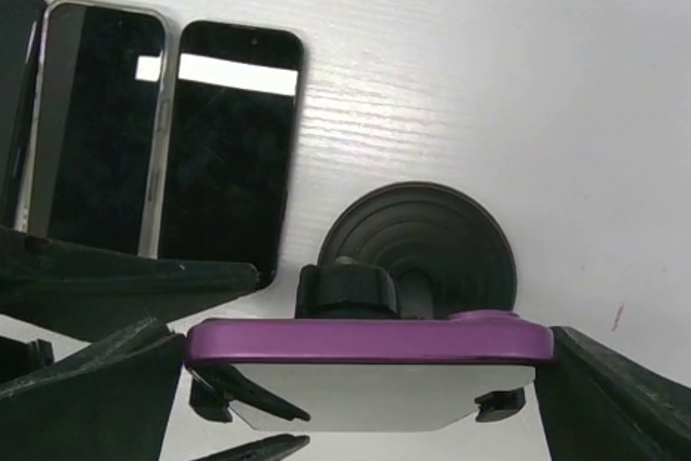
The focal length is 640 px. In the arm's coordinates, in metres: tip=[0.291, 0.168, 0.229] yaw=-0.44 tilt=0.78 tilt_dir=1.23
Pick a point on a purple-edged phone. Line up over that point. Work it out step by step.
Purple-edged phone: pixel (367, 375)
Going straight down, the gripper lands at: (353, 328)
Error right in the picture ≈ 0.006 m
Error up in the picture ≈ -0.003 m
Picture right, in the arm's axes = (cos(yaw), sin(yaw)) = (cos(-0.44), sin(-0.44)) = (0.905, -0.426)
Picture up, in the arm's axes = (-sin(yaw), cos(yaw)) = (0.426, 0.905)
Move = error right × picture right + error up × picture up = 0.006 × (0.905, -0.426) + (-0.003) × (0.426, 0.905) = (0.004, -0.005) m
Goal = tip + move = (0.291, 0.168) + (0.004, -0.005) = (0.295, 0.163) m
Distance to move = √(0.004² + (-0.005)²) = 0.006 m
Lined up already (within 0.02 m)? 0.006 < 0.02, so yes
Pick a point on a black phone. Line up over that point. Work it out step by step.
Black phone: pixel (88, 208)
Going straight down, the gripper lands at: (353, 328)
Error right in the picture ≈ -0.178 m
Error up in the picture ≈ 0.019 m
Picture right, in the arm's axes = (cos(yaw), sin(yaw)) = (cos(-0.44), sin(-0.44)) = (0.905, -0.426)
Picture up, in the arm's axes = (-sin(yaw), cos(yaw)) = (0.426, 0.905)
Move = error right × picture right + error up × picture up = -0.178 × (0.905, -0.426) + 0.019 × (0.426, 0.905) = (-0.153, 0.093) m
Goal = tip + move = (0.291, 0.168) + (-0.153, 0.093) = (0.138, 0.261) m
Distance to move = √((-0.153)² + 0.093²) = 0.179 m
Lined up already (within 0.02 m)? 0.179 ≥ 0.02, so no
